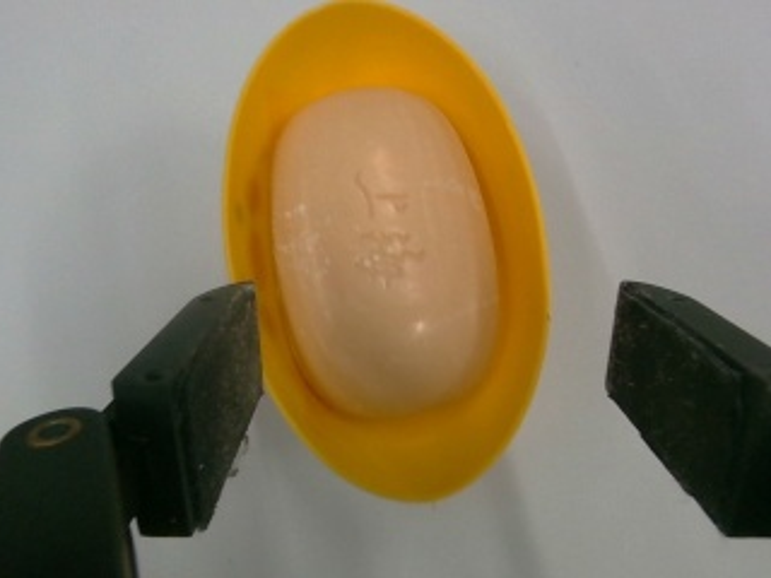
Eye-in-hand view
The distance from the camera to the pink soap seen at (386,246) is 12.5 centimeters.
Edge to edge, the pink soap seen at (386,246) spans 5.6 centimeters.
Measured along its longest side, the pink soap seen at (386,246) is about 9.0 centimeters.
